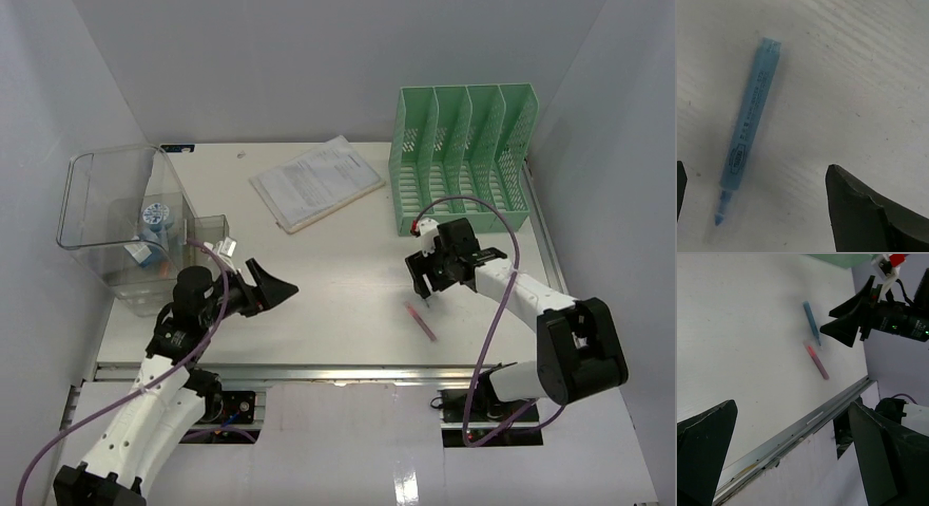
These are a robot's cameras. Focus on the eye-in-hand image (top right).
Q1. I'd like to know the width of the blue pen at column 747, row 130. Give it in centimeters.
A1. 1.2 cm

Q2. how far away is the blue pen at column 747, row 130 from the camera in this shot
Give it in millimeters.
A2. 170 mm

